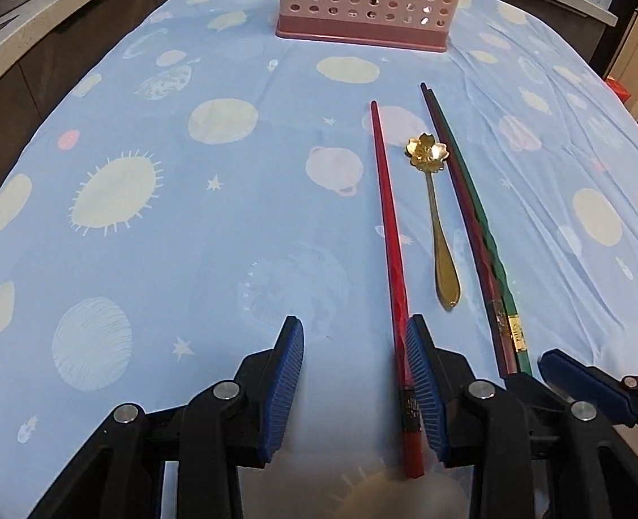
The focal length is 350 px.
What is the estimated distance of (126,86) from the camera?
244 mm

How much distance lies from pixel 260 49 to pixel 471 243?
253 mm

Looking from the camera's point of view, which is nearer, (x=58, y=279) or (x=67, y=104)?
(x=58, y=279)

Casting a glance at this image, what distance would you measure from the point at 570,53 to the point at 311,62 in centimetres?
47.6

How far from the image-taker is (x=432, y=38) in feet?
0.973

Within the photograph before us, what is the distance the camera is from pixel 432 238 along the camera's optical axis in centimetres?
18.0

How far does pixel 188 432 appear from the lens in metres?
0.068

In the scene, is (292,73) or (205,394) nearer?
(205,394)

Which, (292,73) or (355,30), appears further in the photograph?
(355,30)

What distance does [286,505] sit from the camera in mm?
111

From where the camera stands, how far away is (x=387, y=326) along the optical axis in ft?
0.503

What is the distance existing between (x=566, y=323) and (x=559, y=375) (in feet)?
0.125

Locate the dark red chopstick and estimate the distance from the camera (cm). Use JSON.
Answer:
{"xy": [471, 218], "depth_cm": 18.5}

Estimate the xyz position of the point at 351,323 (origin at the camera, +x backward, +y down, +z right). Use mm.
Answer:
(-154, 29, 14)

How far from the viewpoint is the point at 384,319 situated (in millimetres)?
155

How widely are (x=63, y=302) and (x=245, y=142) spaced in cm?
14.6

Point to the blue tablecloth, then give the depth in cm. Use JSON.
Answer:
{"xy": [125, 262], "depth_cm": 16.2}

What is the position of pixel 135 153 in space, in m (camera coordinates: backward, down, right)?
(-0.202, -0.068, -0.125)

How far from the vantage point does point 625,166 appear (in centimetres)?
23.6

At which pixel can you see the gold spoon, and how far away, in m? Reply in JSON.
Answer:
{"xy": [438, 228], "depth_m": 0.184}
